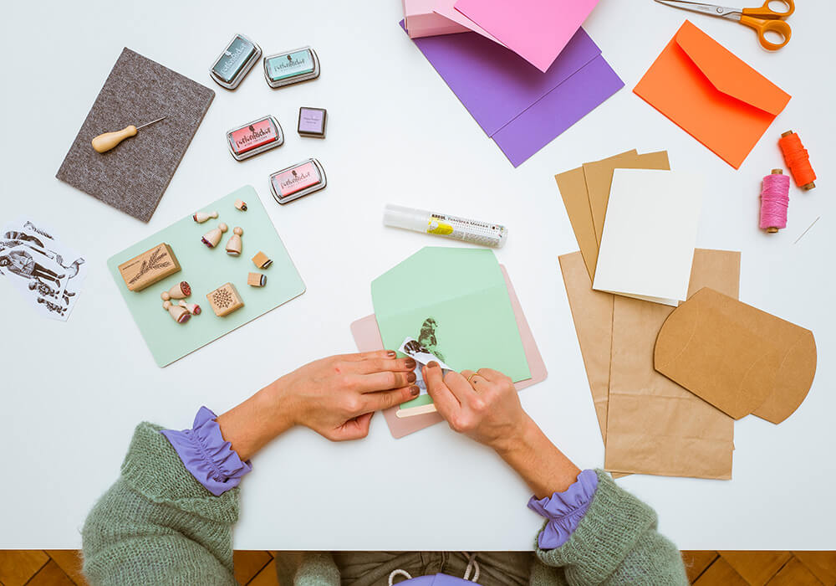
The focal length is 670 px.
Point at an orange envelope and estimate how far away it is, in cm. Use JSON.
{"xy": [711, 94], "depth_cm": 82.2}
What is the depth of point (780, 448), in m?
0.782
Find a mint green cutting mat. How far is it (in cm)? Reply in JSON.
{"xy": [211, 277], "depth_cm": 79.0}
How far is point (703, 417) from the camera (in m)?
0.776
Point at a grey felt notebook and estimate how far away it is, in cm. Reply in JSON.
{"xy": [140, 151], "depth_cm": 80.5}
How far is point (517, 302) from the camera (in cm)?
78.7
